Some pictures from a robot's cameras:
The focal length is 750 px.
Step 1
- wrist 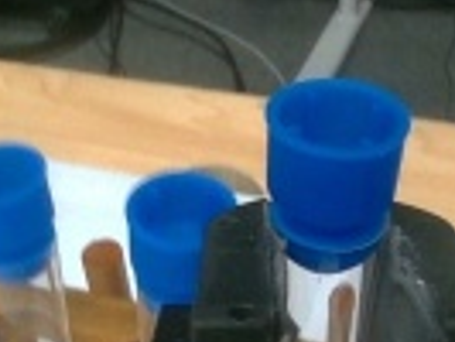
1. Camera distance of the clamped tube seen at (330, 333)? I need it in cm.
around 8.4 cm
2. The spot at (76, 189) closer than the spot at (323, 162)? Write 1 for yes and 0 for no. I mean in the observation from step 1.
0
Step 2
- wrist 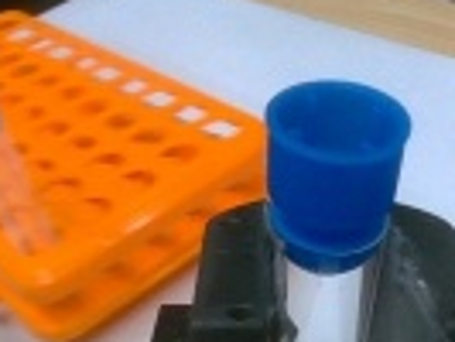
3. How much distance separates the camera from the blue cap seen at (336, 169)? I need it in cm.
around 7.3 cm
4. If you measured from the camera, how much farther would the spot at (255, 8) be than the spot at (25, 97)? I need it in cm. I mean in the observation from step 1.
around 137.4 cm
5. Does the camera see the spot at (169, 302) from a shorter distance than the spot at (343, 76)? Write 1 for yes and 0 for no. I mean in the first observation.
1
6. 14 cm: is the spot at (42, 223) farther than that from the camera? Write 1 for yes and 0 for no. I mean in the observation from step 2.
1
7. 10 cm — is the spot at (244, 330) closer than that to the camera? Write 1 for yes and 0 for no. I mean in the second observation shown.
1
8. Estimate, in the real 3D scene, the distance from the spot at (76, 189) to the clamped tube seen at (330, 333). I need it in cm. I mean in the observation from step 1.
around 23.8 cm
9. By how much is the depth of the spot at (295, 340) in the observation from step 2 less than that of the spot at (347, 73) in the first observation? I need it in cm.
144.3 cm
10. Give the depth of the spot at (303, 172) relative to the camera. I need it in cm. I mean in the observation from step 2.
around 7.4 cm
